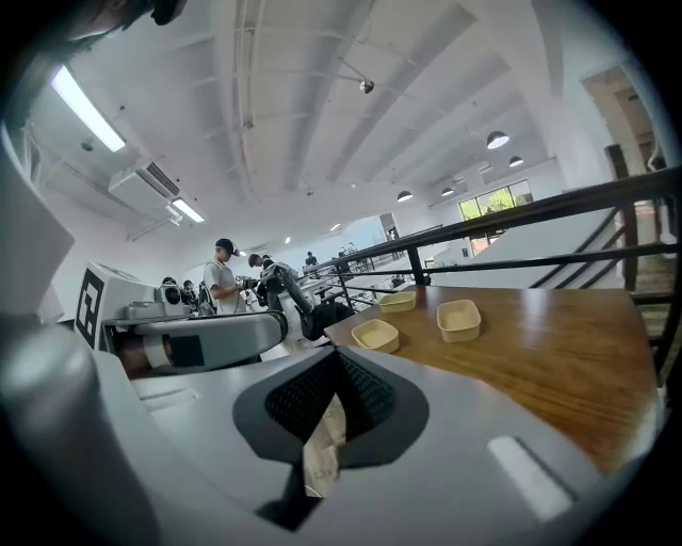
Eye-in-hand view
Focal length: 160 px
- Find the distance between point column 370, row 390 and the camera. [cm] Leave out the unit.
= 7.3
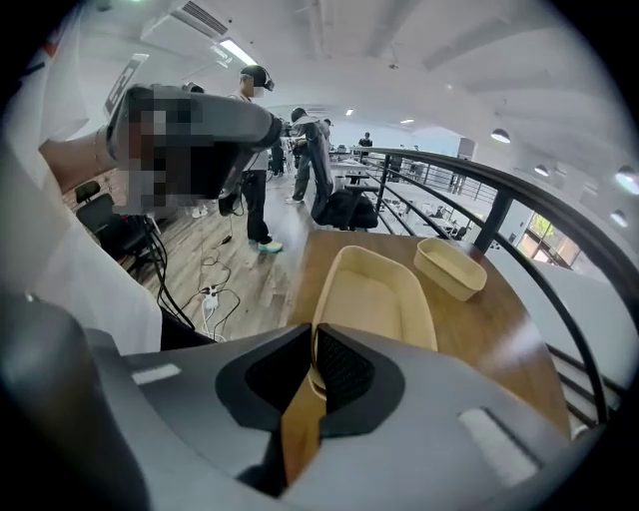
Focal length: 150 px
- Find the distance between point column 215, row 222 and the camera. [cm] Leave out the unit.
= 223.8
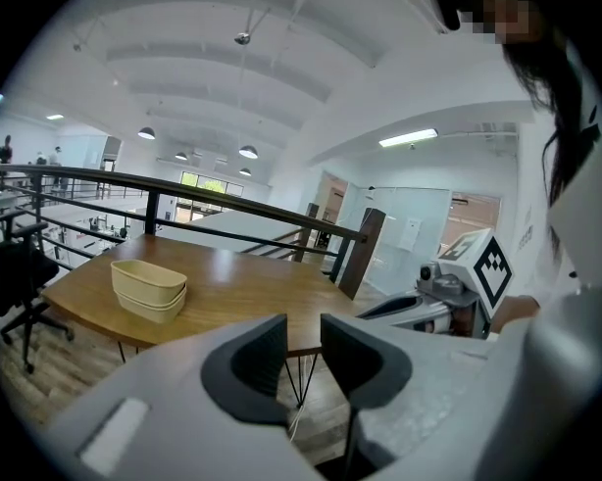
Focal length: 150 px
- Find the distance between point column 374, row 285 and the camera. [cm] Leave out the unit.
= 312.9
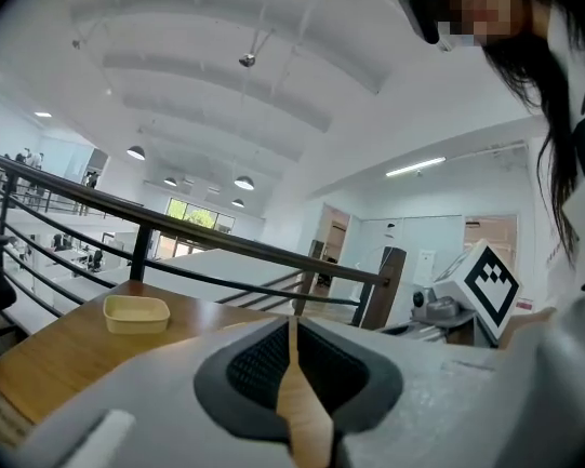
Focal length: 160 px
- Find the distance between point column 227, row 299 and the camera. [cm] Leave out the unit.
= 201.0
